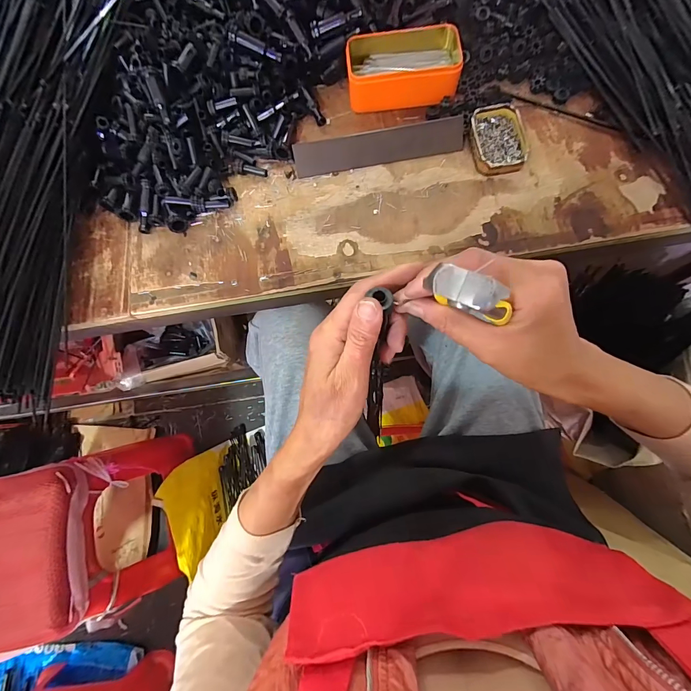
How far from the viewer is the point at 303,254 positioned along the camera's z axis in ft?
1.432

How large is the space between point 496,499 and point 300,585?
0.907 feet

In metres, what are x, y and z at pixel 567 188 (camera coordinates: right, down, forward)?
(0.274, -0.194, 0.431)

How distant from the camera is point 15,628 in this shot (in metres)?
0.595

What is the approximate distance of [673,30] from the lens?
40.9 centimetres

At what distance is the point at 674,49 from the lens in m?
0.406

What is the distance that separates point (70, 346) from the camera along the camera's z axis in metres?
1.080

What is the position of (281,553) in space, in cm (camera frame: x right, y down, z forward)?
(-5.9, 19.3, 32.5)

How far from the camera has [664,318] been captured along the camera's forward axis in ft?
2.128

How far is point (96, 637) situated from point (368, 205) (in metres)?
1.349

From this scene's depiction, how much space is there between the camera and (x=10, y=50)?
1.312 feet

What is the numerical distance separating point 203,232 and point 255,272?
0.302ft

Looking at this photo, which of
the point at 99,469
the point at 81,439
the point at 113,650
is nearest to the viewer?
the point at 99,469

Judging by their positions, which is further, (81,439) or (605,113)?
(81,439)

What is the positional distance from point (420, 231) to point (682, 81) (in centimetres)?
33.7

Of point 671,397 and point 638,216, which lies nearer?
point 671,397

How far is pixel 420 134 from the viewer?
1.443 ft

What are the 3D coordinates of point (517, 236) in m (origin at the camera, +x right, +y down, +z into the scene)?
(0.207, -0.131, 0.421)

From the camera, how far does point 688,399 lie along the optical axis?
26.8 centimetres

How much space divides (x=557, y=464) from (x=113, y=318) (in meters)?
0.615

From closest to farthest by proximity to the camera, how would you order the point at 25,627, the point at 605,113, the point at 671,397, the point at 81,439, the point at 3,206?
the point at 671,397 → the point at 3,206 → the point at 605,113 → the point at 25,627 → the point at 81,439

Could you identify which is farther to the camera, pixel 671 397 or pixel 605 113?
pixel 605 113

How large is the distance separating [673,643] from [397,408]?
0.902 m
